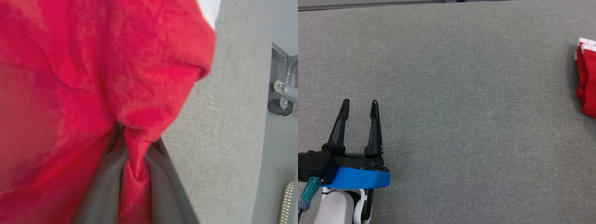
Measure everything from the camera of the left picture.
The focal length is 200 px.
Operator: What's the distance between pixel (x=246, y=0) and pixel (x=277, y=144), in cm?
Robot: About 72.7 cm, straight-line.
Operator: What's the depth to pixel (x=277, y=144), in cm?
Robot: I'd say 76.7 cm.
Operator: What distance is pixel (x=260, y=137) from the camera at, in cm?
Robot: About 21.7 cm.
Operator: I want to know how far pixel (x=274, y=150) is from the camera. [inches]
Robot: Close to 30.2 in.
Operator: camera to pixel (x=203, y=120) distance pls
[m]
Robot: Around 0.166 m.
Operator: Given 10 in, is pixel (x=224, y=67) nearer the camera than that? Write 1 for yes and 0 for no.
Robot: 1
